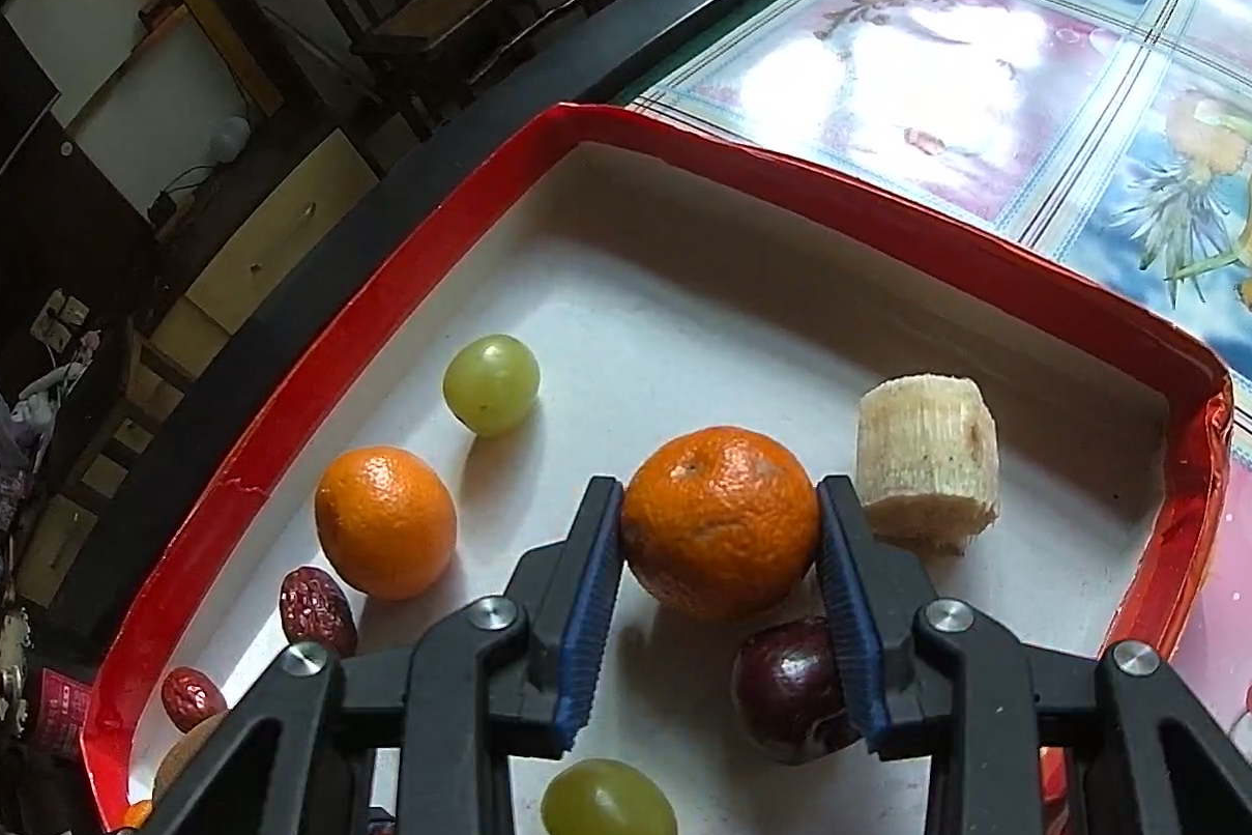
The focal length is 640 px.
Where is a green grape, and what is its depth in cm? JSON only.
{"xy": [492, 381], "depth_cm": 14.7}
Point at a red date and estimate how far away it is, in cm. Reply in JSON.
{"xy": [315, 606], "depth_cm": 12.6}
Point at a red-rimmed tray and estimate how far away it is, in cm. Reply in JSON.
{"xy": [821, 182], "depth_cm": 14.5}
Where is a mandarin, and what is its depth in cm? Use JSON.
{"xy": [719, 519], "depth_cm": 10.2}
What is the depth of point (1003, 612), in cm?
10.8
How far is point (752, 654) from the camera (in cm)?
10.0
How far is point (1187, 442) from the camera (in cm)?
9.7
